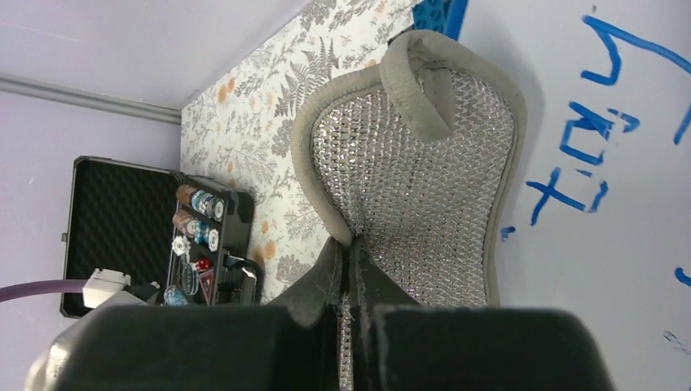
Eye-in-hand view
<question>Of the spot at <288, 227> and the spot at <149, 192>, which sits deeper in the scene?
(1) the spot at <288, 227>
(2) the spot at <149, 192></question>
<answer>(2) the spot at <149, 192></answer>
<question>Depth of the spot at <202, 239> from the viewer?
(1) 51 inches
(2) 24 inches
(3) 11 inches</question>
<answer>(2) 24 inches</answer>
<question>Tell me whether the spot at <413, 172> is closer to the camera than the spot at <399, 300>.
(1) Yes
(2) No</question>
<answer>(2) No</answer>
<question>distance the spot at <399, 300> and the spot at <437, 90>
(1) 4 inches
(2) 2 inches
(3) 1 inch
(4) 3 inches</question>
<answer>(4) 3 inches</answer>
